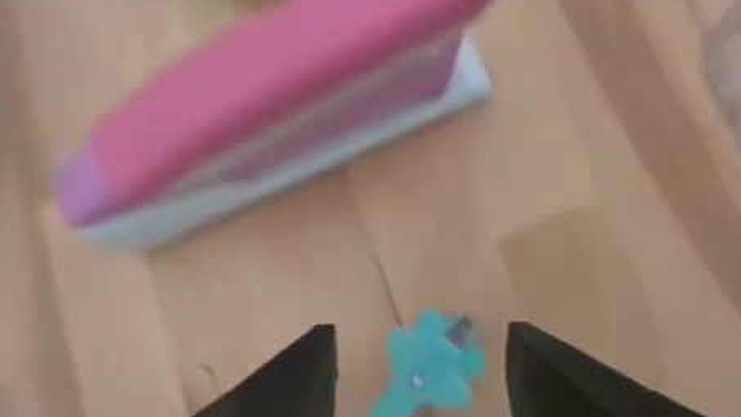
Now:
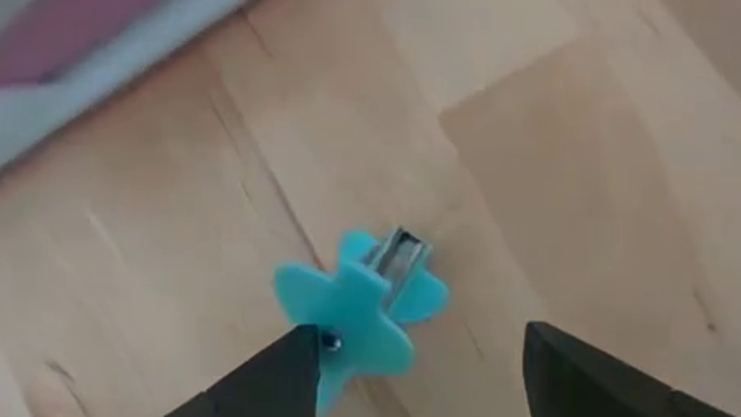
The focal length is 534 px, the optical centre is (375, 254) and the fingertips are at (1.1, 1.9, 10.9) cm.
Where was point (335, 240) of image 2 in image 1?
[416, 316]
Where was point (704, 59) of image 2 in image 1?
[681, 227]
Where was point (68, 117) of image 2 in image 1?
[256, 200]
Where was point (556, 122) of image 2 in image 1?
[575, 258]
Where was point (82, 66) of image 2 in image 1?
[272, 172]
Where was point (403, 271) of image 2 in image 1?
[463, 343]
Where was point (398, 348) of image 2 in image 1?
[459, 392]
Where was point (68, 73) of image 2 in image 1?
[263, 175]
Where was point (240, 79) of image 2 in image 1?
[366, 195]
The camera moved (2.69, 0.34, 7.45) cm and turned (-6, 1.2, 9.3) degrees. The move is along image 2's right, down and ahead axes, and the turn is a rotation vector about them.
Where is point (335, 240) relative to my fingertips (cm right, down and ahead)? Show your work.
Same point in image 1: (416, 316)
Lens distortion: small
Without the rotation = (416, 316) rotated by (6, -1.2, -9.3) degrees = (409, 254)
Parallax in x = 409 - 335 = 74 px
Pixels from centre = 409 - 375 = 34 px
Depth = (focal length * move right - pixels from centre * move ahead) / parallax = (534 * 2.69 - 34 * 7.45) / 74 = (1436.46 - 253.3) / 74 = 1183.16 / 74 = 16.0 cm
Right of the camera = (x - centre x) * depth / focal length = (335 - 375) * 16.0 / 534 = -1.2 cm
Down from the camera = (y - centre y) * depth / focal length = (240 - 254) * 16.0 / 534 = -0.4 cm
Offset = (right, down, depth) - fingertips = (-1.2, -0.4, 16.0) - (1.1, 1.9, 10.9) = (-2.3, -2.3, 5.1) cm
Would the fingertips close on that exact spot? no
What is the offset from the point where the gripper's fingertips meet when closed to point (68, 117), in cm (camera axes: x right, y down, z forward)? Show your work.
Same point in image 1: (256, 200)
Lens distortion: small
Without the rotation = (256, 200) rotated by (6, -1.2, -9.3) degrees = (231, 164)
Parallax in x = 231 - 68 = 163 px
Pixels from centre = 231 - 375 = -144 px
Depth = (focal length * move right - pixels from centre * move ahead) / parallax = (534 * 2.69 - (-144) * 7.45) / 163 = (1436.46 - (-1072.8)) / 163 = 2509.26 / 163 = 15.4 cm
Right of the camera = (x - centre x) * depth / focal length = (68 - 375) * 15.4 / 534 = -8.9 cm
Down from the camera = (y - centre y) * depth / focal length = (117 - 254) * 15.4 / 534 = -4.0 cm
Offset = (right, down, depth) - fingertips = (-8.9, -4.0, 15.4) - (1.1, 1.9, 10.9) = (-10.0, -5.9, 4.5) cm
Would the fingertips close on that exact spot? no
